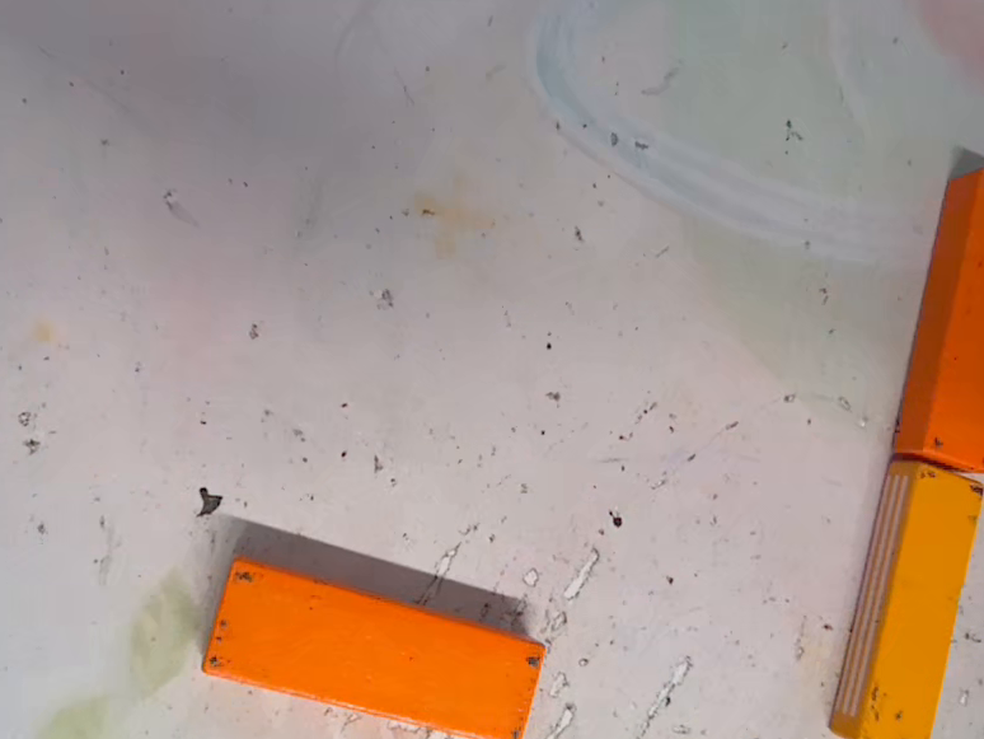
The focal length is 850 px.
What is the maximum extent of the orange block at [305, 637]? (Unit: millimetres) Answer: 88
